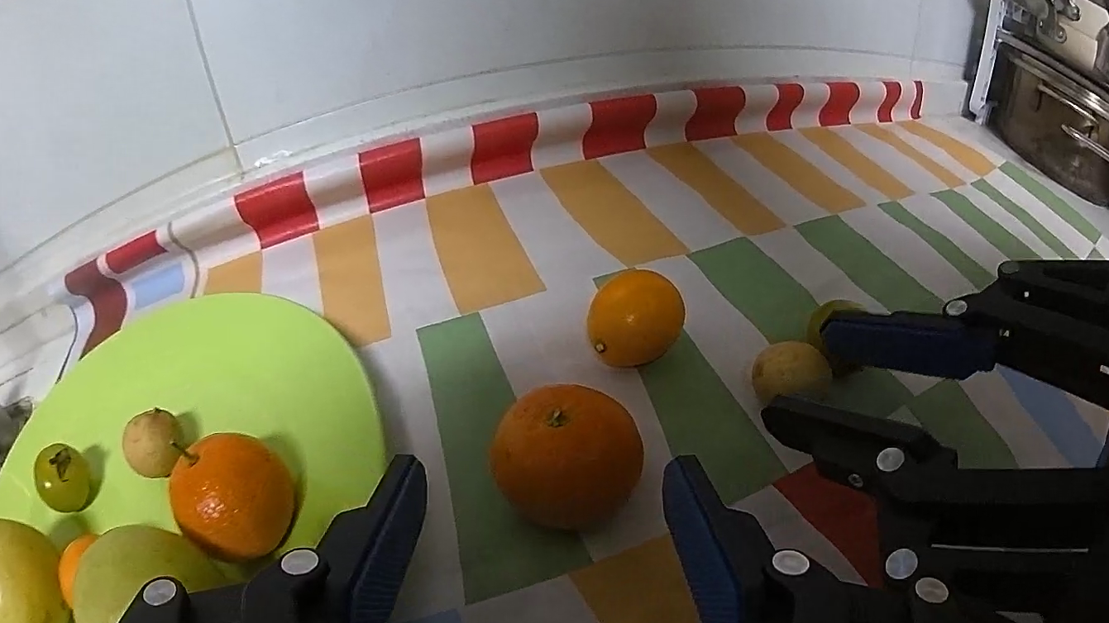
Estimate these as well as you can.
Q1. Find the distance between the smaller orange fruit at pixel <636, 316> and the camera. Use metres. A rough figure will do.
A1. 0.17 metres.

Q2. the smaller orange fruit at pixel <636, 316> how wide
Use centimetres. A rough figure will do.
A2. 4 centimetres.

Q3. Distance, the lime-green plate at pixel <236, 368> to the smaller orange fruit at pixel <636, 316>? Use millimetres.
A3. 160 millimetres.

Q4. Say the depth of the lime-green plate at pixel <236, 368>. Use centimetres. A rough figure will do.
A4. 18 centimetres.

